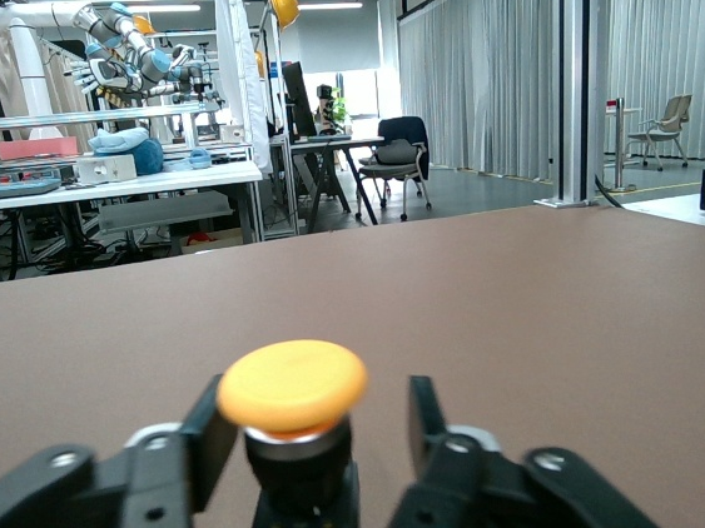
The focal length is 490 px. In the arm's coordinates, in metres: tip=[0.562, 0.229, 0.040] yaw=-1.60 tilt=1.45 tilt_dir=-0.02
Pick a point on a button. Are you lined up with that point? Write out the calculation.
Button: pixel (293, 384)
Going straight down, the gripper lands at: (332, 522)
Offset right in the image ≈ -0.001 m
Offset up in the image ≈ -0.043 m, ignoring height (the point only appears above the landing spot because of the viewpoint)
Image right, in the arm's axes = (cos(yaw), sin(yaw)) = (cos(-1.60), sin(-1.60)) = (-0.029, -1.000)
Image up, in the arm's axes = (-sin(yaw), cos(yaw)) = (1.000, -0.029)
Move = offset right * image right + offset up * image up = -0.001 * (-0.029, -1.000) + (-0.043) * (1.000, -0.029) = (-0.043, 0.002) m
Target = tip + move = (0.562, 0.229) + (-0.043, 0.002) = (0.519, 0.231) m
Length of the move = sqrt((-0.043)^2 + 0.002^2) = 0.043 m
Lined up (within 0.02 m)? 0.043 >= 0.02, so no
